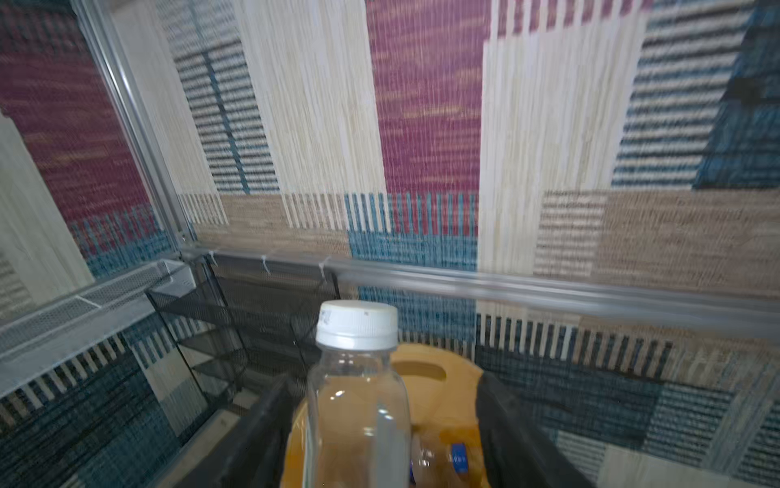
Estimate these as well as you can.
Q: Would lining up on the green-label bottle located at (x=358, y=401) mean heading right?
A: no
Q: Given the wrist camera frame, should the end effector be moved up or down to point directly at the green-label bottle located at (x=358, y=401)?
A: Should be down.
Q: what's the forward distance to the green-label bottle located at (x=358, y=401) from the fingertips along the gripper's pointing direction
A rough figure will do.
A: I'd say 1 cm.
